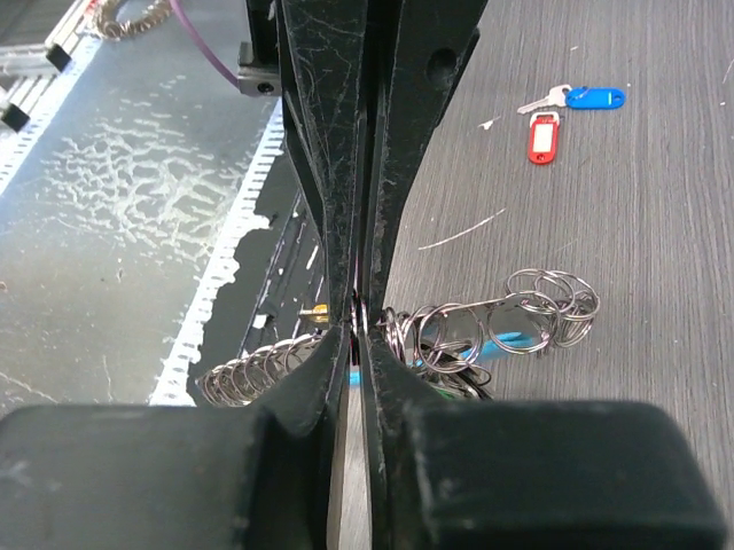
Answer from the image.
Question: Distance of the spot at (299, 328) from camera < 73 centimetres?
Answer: yes

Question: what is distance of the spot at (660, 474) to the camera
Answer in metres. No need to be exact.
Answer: ~0.03 metres

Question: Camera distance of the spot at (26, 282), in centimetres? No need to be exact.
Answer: ~47 centimetres

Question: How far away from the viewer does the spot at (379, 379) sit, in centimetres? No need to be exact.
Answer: ~10 centimetres

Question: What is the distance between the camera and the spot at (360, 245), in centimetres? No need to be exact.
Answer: ~14 centimetres

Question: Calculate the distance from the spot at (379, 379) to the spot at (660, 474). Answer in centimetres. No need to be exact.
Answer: ~7 centimetres

